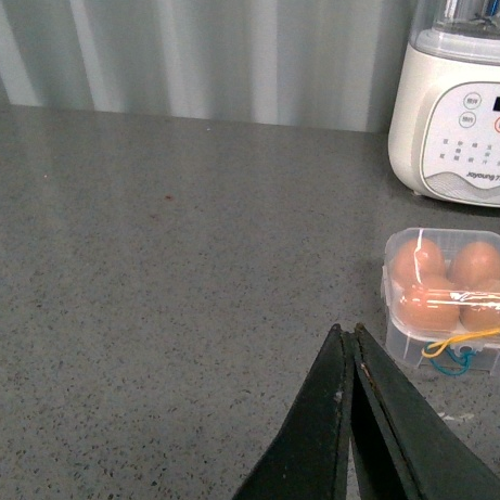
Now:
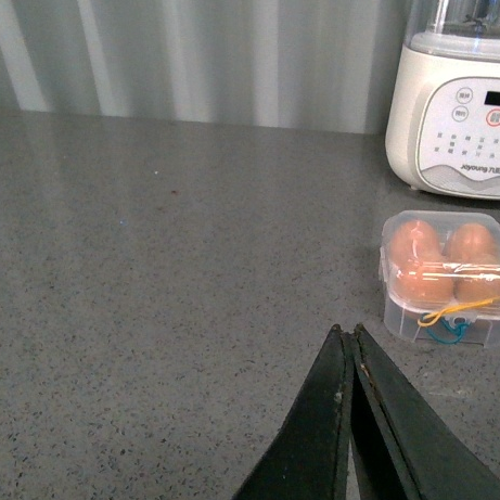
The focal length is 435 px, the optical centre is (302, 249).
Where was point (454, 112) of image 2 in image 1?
[461, 118]
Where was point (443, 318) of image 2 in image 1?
[448, 347]
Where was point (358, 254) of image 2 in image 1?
[359, 268]
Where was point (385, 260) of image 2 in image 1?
[388, 281]
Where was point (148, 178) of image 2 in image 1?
[141, 181]
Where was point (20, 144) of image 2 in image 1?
[9, 143]
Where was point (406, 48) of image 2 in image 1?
[411, 47]
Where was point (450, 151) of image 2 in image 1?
[456, 158]
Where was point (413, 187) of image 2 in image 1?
[416, 192]
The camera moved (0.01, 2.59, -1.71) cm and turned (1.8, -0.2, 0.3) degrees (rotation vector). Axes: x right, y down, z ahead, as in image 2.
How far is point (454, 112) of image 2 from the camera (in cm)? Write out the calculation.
Match in image 1: (461, 118)
Lens distortion: small
With the camera's turn undone = (461, 118) rotated by (-1.8, 0.2, -0.3) degrees = (461, 132)
Disparity in y = 132 - 112 = 20 px
Pixels from centre = 132 - 249 = -117 px
Depth = (focal length · move down - pixels from centre · move ahead) / disparity = (435 · 2.59 - (-117) · (-1.71)) / 20 = (1126.65 - 200.07) / 20 = 926.58 / 20 = 46.3 cm
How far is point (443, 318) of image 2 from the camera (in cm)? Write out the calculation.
Match in image 1: (448, 347)
Lens distortion: small
With the camera's turn undone = (448, 347) rotated by (-1.8, 0.2, -0.3) degrees = (451, 361)
Disparity in y = 361 - 318 = 43 px
Pixels from centre = 361 - 249 = 112 px
Depth = (focal length · move down - pixels from centre · move ahead) / disparity = (435 · 2.59 - 112 · (-1.71)) / 43 = (1126.65 - (-191.52)) / 43 = 1318.17 / 43 = 30.7 cm
